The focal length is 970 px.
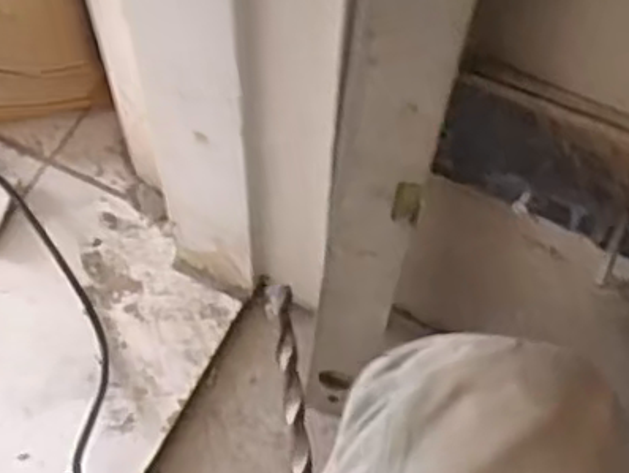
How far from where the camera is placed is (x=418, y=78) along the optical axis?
1.502ft

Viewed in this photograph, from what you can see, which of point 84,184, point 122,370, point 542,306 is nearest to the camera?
point 542,306

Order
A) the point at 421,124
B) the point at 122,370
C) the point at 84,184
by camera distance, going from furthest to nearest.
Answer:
1. the point at 84,184
2. the point at 122,370
3. the point at 421,124

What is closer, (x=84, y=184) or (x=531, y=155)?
(x=531, y=155)

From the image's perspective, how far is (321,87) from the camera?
53.0 centimetres

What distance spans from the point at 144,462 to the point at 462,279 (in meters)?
0.285

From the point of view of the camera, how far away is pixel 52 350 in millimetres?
783

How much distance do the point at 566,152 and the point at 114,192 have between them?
0.467 m

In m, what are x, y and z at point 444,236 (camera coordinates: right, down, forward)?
(0.091, 0.000, 0.682)

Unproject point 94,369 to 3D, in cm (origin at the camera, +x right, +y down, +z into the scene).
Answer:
(-17.8, 10.7, 77.6)

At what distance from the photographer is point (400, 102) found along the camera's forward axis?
472mm

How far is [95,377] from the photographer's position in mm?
774

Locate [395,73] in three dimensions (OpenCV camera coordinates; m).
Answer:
(0.038, -0.077, 0.461)

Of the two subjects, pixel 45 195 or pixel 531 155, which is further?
pixel 45 195

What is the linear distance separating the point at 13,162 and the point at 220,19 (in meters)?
0.430

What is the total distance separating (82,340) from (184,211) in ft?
0.482

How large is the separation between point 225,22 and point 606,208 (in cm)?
22.7

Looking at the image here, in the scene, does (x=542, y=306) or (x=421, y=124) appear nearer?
(x=421, y=124)

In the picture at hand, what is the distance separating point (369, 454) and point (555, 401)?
0.315ft

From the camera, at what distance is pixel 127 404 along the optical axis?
0.763 m

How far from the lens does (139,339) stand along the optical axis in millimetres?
789

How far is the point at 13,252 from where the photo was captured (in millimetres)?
817

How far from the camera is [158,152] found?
0.672 meters
